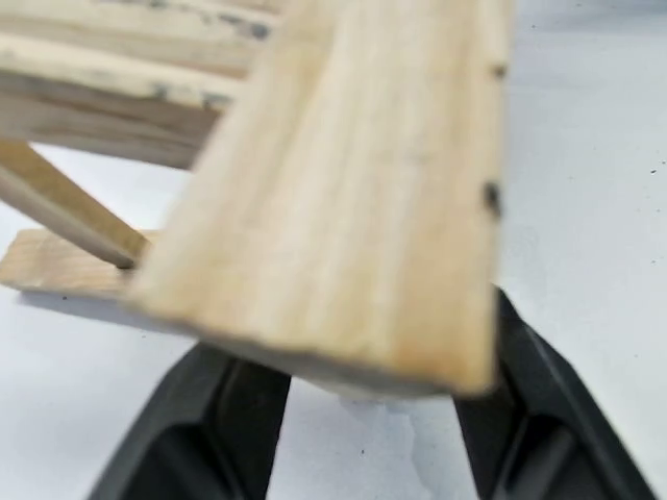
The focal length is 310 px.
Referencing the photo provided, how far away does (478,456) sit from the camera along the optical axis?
0.233 ft

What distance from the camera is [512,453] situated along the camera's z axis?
0.203ft

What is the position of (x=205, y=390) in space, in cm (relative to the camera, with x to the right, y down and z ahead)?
(-2.6, 2.3, 5.9)

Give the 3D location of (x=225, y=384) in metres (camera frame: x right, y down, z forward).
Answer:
(-0.022, 0.022, 0.060)

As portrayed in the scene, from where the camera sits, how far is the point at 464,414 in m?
0.076

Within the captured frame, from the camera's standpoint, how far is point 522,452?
2.40 inches

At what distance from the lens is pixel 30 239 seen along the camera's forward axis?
0.189 m

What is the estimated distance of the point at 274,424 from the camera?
7.7 centimetres

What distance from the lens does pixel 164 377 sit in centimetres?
6.3

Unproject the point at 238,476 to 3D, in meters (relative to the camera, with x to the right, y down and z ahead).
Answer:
(-0.021, 0.042, 0.064)

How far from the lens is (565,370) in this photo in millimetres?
62

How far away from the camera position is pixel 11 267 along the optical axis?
0.185m
